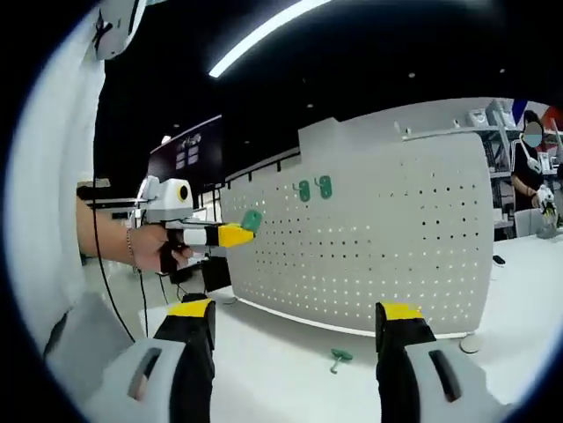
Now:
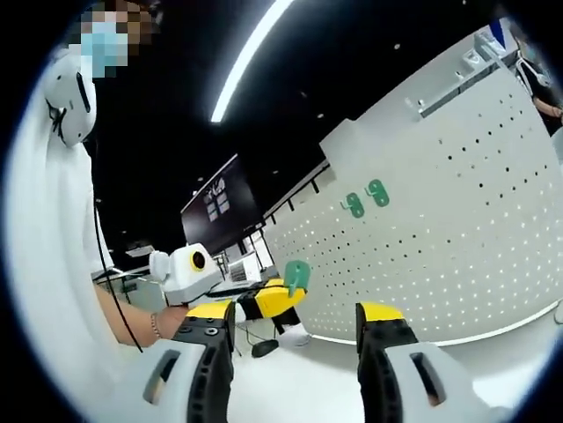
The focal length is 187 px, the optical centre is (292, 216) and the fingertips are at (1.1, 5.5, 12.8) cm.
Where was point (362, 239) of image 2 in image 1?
[302, 219]
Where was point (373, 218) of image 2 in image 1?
[315, 205]
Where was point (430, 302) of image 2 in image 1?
[355, 301]
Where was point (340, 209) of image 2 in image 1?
[291, 189]
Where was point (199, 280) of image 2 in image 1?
[178, 208]
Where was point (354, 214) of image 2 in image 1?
[301, 197]
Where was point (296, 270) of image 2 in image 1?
[252, 217]
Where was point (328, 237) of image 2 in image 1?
[275, 210]
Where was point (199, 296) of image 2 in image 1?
[174, 219]
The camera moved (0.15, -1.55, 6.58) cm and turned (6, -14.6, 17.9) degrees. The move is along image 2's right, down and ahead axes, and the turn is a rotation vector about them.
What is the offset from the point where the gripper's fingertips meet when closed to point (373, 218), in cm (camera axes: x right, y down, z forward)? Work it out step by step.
Same point in image 1: (315, 205)
Lens distortion: too large to triangulate
Depth ≈ 29.0 cm
Right of the camera ≈ 13.5 cm
Down from the camera ≈ 0.3 cm
Offset = (right, down, depth) − fingertips = (13.5, 0.3, 29.0) − (1.1, 5.5, 12.8) = (12.4, -5.2, 16.2) cm
Between the fingers? no
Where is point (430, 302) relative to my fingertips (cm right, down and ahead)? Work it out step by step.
Same point in image 1: (355, 301)
Lens distortion: too large to triangulate
Depth ≈ 22.2 cm
Right of the camera ≈ 23.0 cm
Down from the camera ≈ 14.4 cm
Offset = (right, down, depth) − fingertips = (23.0, 14.4, 22.2) − (1.1, 5.5, 12.8) = (21.9, 8.9, 9.4) cm
Between the fingers? no
